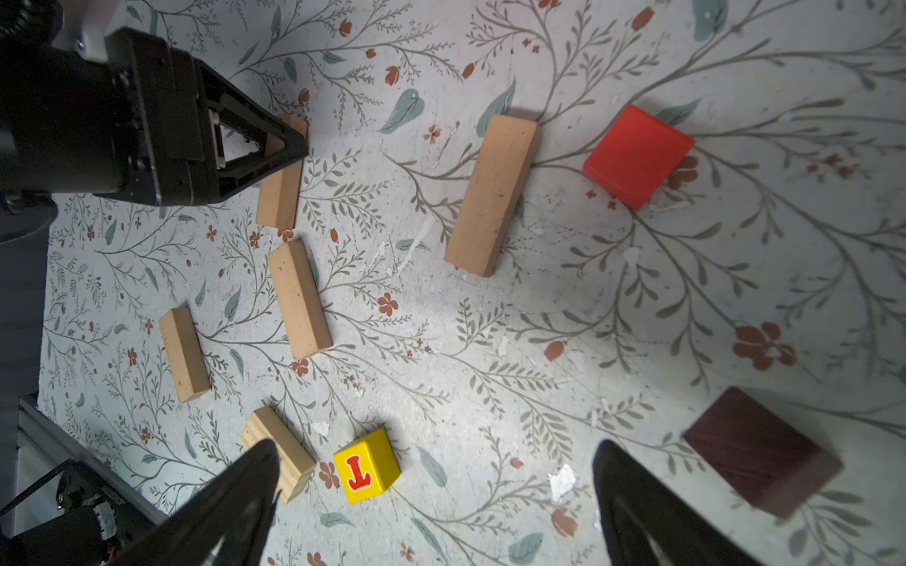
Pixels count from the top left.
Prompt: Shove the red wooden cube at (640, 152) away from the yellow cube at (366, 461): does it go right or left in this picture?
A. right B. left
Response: A

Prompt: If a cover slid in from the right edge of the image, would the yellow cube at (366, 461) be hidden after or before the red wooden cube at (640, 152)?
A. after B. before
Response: A

